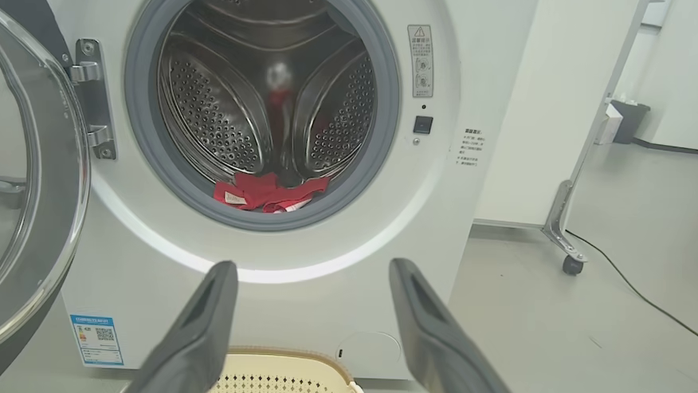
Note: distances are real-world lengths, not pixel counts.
Let me check the distance from pixel 124,77 to pixel 111,226.
=> 180 millimeters
What is the direct line distance between pixel 581,100 and pixel 543,51?
=> 166 millimeters
Is pixel 581,100 nearer to the camera than pixel 452,149, or the other way round?
=> pixel 452,149
Report the point-to-point distance between pixel 157,186 and pixel 658,142.
=> 3230 millimeters
camera to pixel 157,186 distance pls
=> 458 millimeters
Which is at less depth: pixel 658,142 or pixel 543,51?
=> pixel 543,51
